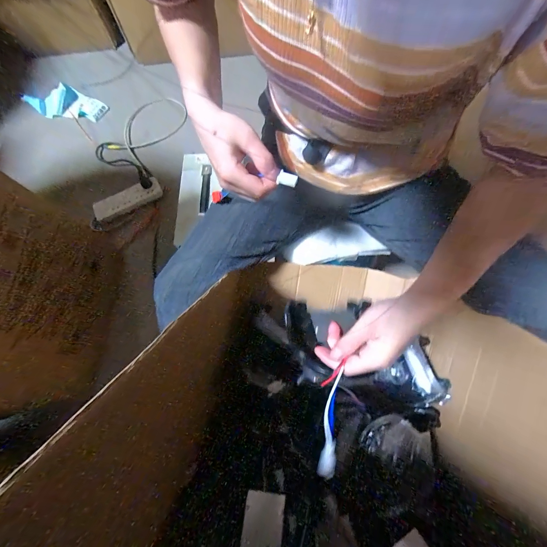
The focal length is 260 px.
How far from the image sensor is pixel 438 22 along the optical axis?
0.576ft

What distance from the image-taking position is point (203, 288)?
0.41 metres

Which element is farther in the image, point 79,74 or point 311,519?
point 79,74

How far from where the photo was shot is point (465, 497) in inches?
14.69

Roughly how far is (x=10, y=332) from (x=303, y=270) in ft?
1.98

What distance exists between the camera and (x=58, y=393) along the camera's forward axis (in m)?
0.67

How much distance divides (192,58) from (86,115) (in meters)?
1.05

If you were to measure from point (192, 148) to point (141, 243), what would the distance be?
44.6cm

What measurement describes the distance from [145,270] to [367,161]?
29.69 inches

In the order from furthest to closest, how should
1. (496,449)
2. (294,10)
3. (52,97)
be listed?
(52,97), (496,449), (294,10)

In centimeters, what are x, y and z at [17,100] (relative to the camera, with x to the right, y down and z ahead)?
(-98.7, -66.8, 100.0)

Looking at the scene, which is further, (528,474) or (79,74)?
(79,74)

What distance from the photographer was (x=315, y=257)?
532 millimetres

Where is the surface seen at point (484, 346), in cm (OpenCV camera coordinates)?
(32.6, 11.3, 40.1)

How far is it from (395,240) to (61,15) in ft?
4.62

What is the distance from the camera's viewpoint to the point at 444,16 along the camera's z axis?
6.77 inches

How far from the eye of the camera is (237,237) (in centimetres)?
43.3

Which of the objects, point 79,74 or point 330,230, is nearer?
point 330,230

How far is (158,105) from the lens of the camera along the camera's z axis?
1093 millimetres

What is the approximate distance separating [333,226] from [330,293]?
143 mm

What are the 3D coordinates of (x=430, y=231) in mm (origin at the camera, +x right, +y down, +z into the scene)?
(251, -68, 415)

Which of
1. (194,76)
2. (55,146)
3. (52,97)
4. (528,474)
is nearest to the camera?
(194,76)

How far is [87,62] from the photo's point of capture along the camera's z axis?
1043 millimetres
